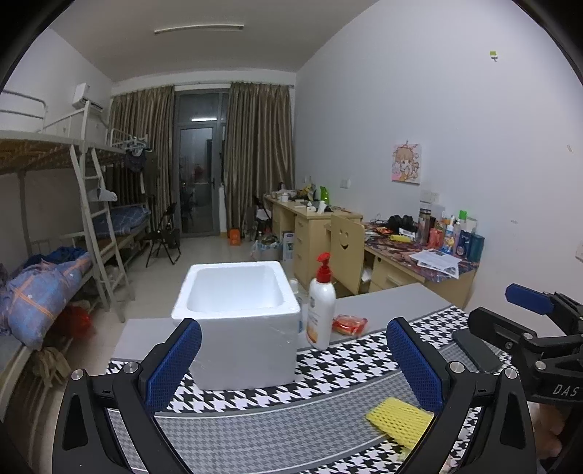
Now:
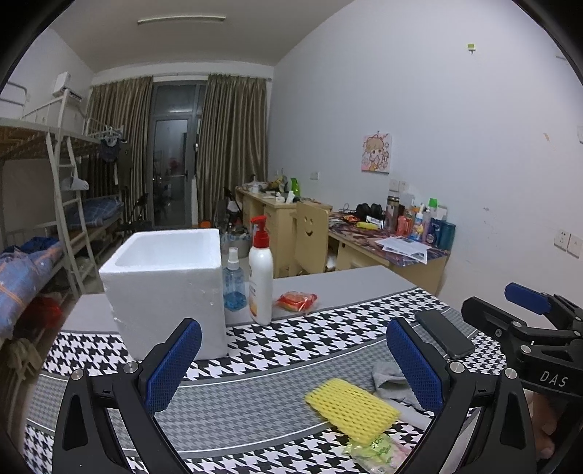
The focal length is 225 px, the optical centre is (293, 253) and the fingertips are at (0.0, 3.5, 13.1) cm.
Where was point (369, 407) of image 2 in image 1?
[420, 421]
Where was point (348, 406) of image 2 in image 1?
[403, 421]
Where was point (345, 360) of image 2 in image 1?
[396, 379]
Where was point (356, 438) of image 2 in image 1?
[410, 447]
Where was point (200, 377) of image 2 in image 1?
[270, 403]
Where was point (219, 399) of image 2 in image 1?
[291, 422]
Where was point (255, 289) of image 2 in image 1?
[317, 319]
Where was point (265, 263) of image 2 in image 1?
[329, 297]
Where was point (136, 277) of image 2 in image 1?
[214, 323]
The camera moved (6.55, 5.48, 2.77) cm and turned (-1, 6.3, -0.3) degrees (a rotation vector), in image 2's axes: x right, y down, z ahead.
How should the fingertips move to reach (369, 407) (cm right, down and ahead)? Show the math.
In image 1: (420, 421)
Lens distortion: too large to triangulate
Depth by eye ≈ 21.1 cm
Right of the camera ≈ 9.1 cm
Down from the camera ≈ 18.4 cm
Offset = (right, down, depth) - fingertips = (9.1, 18.4, 21.1) - (0.0, 3.5, 13.1) = (9.1, 14.9, 8.0) cm
Between the fingers? no
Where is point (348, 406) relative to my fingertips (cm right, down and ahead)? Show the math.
In image 1: (403, 421)
Lens distortion: too large to triangulate
Depth by eye ≈ 22.1 cm
Right of the camera ≈ 6.7 cm
Down from the camera ≈ 18.4 cm
Offset = (right, down, depth) - fingertips = (6.7, 18.4, 22.1) - (0.0, 3.5, 13.1) = (6.7, 14.9, 9.0) cm
Between the fingers? no
